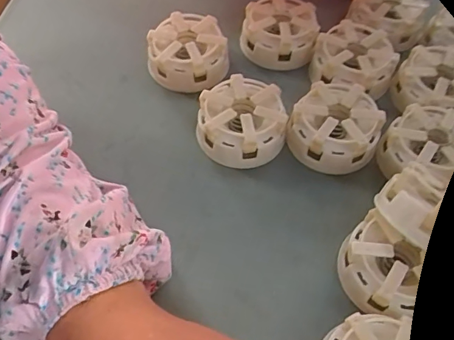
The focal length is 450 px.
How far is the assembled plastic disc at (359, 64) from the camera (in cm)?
38.1
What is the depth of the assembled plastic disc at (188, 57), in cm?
37.8
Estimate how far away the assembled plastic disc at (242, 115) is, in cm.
34.0
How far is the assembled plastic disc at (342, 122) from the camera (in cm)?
33.9
